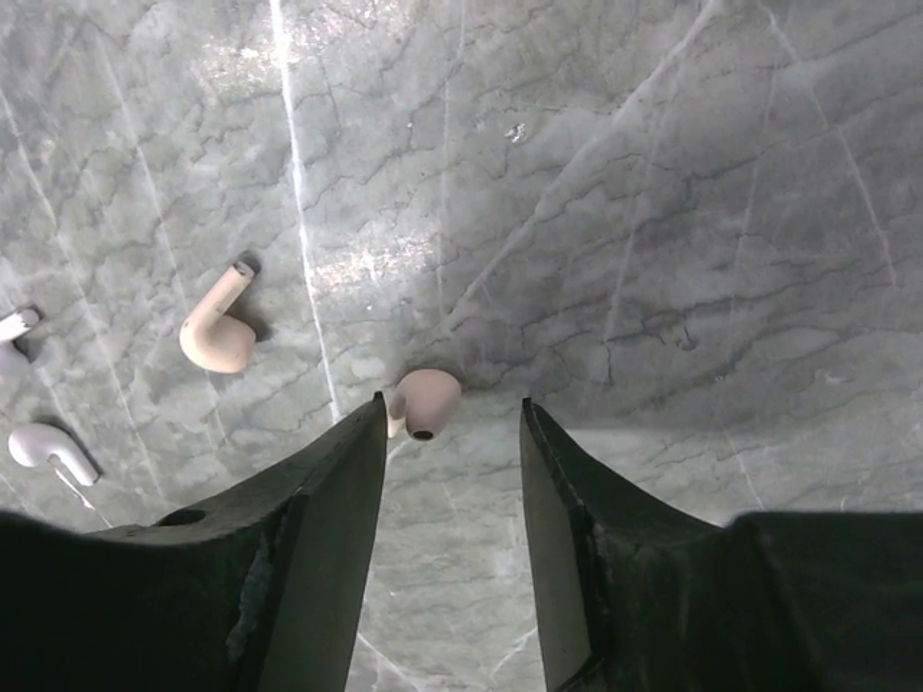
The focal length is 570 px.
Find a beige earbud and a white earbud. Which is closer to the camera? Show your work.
Beige earbud: at (421, 402), depth ≈ 14.1 cm
White earbud: at (51, 449), depth ≈ 19.7 cm
Depths: 14.1 < 19.7
Closer: beige earbud
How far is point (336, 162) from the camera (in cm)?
12.4
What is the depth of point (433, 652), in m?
0.230
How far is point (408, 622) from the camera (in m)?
0.221
